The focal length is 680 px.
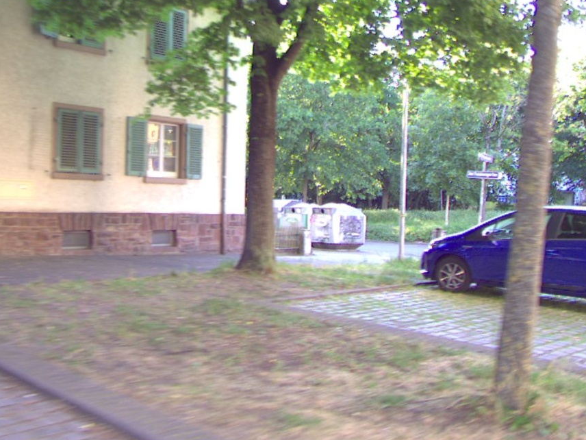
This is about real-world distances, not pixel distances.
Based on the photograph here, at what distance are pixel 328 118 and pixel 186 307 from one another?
3050cm

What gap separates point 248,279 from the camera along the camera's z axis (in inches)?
431

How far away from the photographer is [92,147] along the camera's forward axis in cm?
1483

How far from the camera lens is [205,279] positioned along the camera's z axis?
10.8 meters

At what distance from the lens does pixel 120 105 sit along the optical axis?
15.4 meters

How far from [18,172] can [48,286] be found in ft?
17.3

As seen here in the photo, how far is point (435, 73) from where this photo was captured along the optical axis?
1307cm

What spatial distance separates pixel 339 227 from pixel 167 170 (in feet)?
28.6

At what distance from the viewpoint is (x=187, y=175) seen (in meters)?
17.0

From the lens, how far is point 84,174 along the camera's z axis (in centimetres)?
1464

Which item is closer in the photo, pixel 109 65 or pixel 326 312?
pixel 326 312

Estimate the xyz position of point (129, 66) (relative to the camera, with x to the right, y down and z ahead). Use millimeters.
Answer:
(-3857, -3491, 15599)

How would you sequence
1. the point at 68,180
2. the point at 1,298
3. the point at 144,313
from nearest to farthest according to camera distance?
the point at 144,313 < the point at 1,298 < the point at 68,180

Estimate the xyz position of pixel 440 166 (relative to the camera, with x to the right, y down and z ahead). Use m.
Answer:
(6.61, -2.37, 32.68)

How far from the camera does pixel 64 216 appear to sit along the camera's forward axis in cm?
1428

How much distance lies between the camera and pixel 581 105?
50670 millimetres

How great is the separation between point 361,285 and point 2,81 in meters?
8.12

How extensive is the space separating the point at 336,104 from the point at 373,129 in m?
10.3

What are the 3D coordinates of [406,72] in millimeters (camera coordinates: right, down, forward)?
(1973, -2540, 12619)

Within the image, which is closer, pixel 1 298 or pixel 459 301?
pixel 1 298

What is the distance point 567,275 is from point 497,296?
1.07m

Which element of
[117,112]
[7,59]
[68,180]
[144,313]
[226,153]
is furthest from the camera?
[226,153]
